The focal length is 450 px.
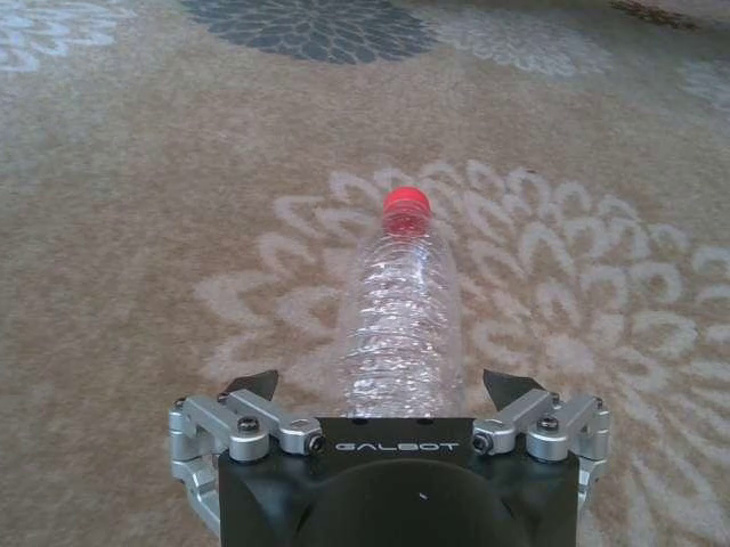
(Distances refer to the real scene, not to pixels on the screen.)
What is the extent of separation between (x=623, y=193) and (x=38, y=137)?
0.514 meters

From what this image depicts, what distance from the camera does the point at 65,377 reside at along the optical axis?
21.6cm

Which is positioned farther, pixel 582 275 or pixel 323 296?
pixel 582 275

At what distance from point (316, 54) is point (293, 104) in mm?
148

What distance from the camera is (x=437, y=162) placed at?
1.358 feet

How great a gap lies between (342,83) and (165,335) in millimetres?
375

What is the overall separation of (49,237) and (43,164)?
86mm

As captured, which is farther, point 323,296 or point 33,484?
point 323,296

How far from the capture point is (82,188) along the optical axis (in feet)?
1.037

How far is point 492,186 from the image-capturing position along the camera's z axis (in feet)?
1.307

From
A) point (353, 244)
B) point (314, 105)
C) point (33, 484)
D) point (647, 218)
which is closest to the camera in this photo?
point (33, 484)

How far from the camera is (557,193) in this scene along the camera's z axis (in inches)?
16.04

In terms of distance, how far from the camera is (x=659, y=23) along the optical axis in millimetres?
979

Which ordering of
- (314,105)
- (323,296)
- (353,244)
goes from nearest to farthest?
(323,296) < (353,244) < (314,105)

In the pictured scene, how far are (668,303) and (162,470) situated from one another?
343mm

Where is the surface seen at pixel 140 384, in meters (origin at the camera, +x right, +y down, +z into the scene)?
(-0.108, 0.054, 0.220)

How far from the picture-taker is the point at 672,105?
24.39 inches

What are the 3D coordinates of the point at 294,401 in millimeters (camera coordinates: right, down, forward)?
(-33, 63, 225)

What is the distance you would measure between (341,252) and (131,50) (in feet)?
1.237

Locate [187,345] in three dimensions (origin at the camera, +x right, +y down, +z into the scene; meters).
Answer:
(-0.092, 0.037, 0.239)

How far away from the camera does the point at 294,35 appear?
59.3 centimetres

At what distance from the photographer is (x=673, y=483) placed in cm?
22.5

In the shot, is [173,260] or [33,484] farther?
[173,260]
